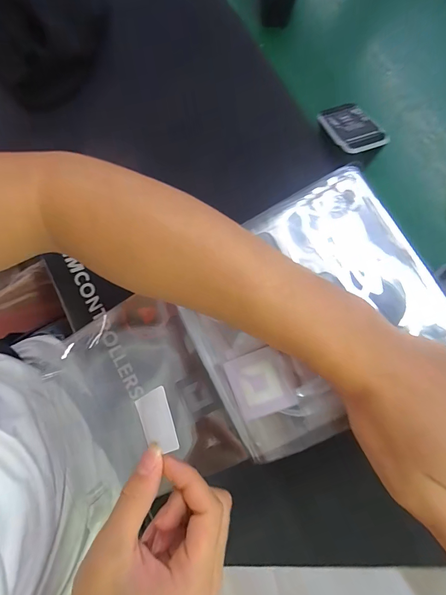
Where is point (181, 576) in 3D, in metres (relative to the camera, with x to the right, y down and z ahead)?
(-0.023, 0.154, 0.182)

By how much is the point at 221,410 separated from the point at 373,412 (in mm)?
161

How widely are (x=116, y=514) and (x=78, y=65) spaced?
1.269 feet

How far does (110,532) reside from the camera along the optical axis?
196 millimetres

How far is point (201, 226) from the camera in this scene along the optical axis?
0.20m

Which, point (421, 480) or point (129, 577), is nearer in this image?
point (421, 480)

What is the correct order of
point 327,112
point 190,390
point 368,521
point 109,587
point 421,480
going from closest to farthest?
point 421,480, point 109,587, point 368,521, point 190,390, point 327,112

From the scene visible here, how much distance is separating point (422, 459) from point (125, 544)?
0.17 m

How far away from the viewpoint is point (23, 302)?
0.58 meters

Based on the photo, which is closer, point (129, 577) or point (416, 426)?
point (416, 426)

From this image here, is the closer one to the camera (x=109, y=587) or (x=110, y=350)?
(x=109, y=587)

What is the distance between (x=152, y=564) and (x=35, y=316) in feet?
1.71

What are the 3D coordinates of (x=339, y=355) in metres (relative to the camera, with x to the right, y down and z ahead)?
(0.061, 0.030, 0.173)

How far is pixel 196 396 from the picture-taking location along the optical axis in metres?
0.30

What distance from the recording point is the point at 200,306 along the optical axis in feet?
0.71

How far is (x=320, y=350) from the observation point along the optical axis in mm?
178

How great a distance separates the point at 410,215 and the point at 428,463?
28.4cm

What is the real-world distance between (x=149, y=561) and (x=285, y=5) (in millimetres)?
509

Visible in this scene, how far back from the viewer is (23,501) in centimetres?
27.7

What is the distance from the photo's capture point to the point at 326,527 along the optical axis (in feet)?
0.75

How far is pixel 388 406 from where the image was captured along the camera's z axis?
0.16 metres

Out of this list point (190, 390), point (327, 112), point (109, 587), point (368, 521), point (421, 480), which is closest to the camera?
point (421, 480)

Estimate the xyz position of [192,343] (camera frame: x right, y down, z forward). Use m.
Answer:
(-0.027, 0.042, 0.297)
